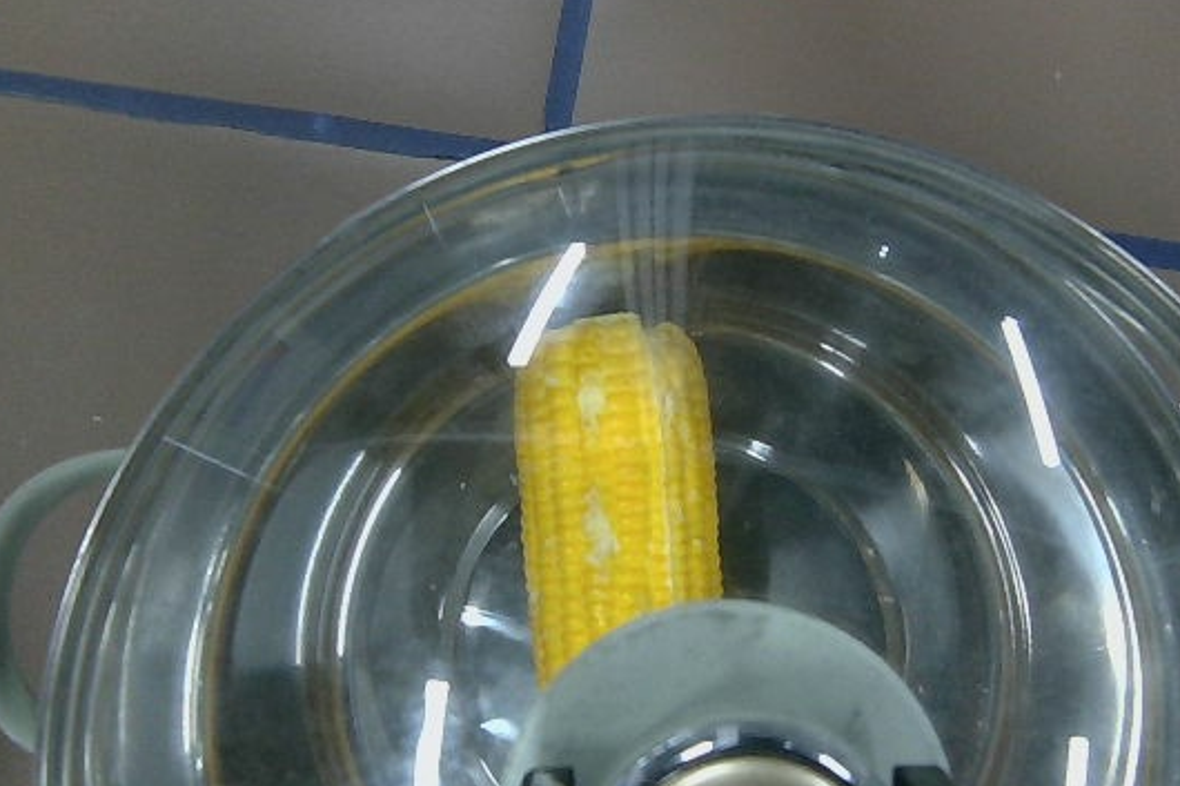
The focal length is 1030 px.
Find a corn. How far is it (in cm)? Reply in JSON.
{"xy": [611, 395], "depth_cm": 24.6}
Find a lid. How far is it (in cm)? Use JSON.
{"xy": [971, 455], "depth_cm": 26.6}
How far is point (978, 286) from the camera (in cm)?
22.1
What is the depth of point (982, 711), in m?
0.283
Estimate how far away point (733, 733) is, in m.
0.141
